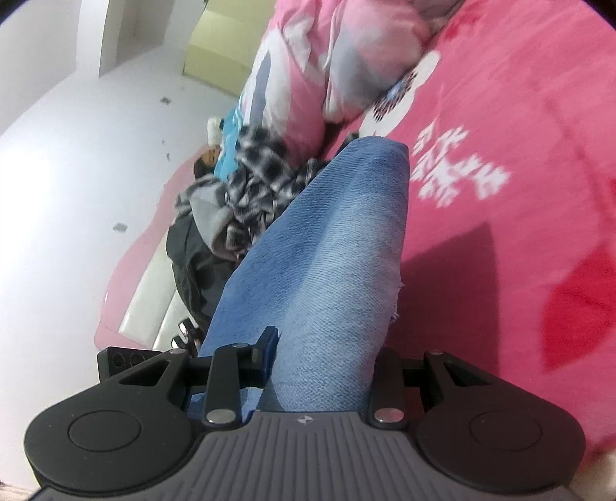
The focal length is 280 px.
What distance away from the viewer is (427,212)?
0.225 m

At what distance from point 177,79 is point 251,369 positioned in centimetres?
281.8

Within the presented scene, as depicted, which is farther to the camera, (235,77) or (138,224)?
(235,77)

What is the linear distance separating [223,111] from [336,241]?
2.472m

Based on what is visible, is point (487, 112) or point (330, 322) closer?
point (330, 322)

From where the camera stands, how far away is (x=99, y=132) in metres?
1.512

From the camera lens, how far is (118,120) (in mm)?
1616

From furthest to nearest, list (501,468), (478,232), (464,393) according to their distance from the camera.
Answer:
1. (478,232)
2. (464,393)
3. (501,468)

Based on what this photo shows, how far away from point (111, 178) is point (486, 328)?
6.482 ft

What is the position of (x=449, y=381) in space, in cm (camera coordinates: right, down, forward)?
(4.0, 3.2, 6.7)

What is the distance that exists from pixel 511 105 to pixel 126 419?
295 millimetres

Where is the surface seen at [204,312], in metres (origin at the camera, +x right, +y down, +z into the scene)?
(-0.278, 0.131, 0.750)

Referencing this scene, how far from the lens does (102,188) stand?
1.421 m

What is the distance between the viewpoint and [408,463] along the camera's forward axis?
42mm

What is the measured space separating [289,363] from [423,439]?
47 millimetres

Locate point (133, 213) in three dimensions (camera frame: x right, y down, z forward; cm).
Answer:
(-101.9, -30.1, 146.8)

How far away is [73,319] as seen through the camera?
1.101 m

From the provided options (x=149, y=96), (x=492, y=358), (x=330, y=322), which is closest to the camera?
(x=330, y=322)

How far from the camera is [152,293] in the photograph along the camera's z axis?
4.264 ft

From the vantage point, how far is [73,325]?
1091mm

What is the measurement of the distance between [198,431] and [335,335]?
1.90 inches

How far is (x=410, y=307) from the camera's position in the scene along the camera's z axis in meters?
0.197

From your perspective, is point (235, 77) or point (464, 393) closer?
point (464, 393)
